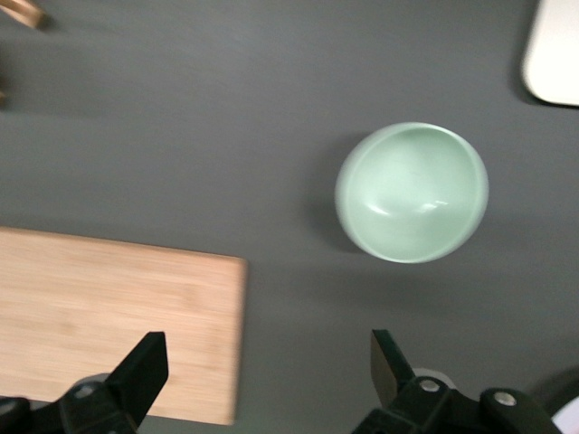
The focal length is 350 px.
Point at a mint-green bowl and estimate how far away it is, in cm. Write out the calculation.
Location: (412, 184)
Opposite edges: (412, 123), (412, 262)
Apparent size = 262 - 123 = 139 px
Real size: about 13.5 cm
Depth = focal length * real size / apparent size = 350 * 13.5 / 139 = 34.0 cm
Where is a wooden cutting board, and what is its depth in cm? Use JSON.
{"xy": [81, 298], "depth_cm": 42.4}
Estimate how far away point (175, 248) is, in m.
0.41
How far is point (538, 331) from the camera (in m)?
0.42
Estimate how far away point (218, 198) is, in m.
0.40
